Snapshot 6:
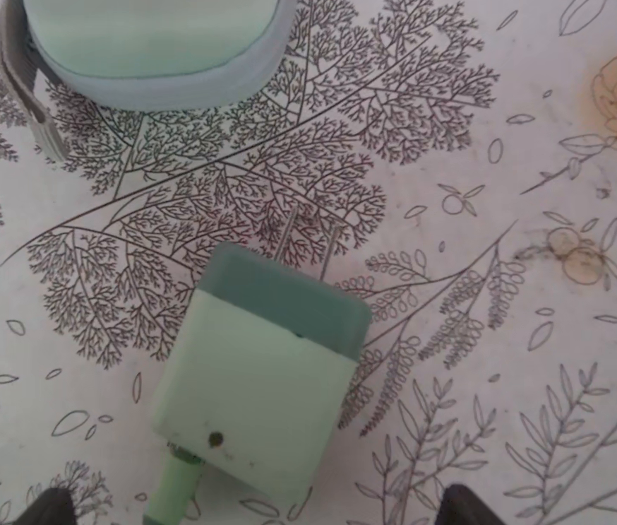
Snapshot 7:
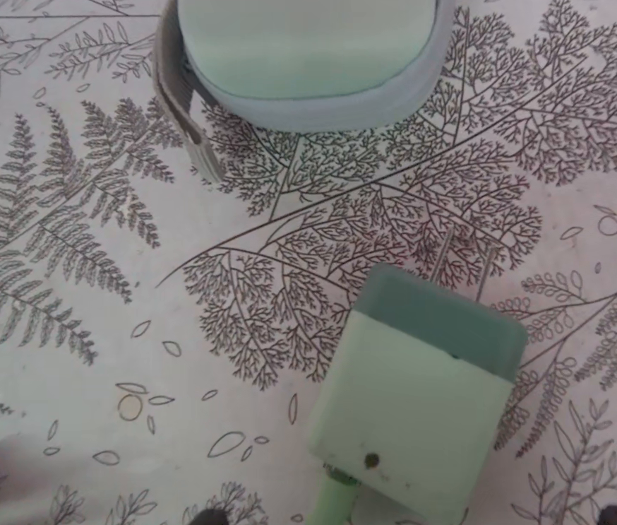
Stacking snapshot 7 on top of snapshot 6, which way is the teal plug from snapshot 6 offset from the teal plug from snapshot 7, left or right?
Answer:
Left
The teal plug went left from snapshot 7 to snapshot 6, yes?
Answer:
Yes
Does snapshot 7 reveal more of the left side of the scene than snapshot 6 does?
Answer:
Yes
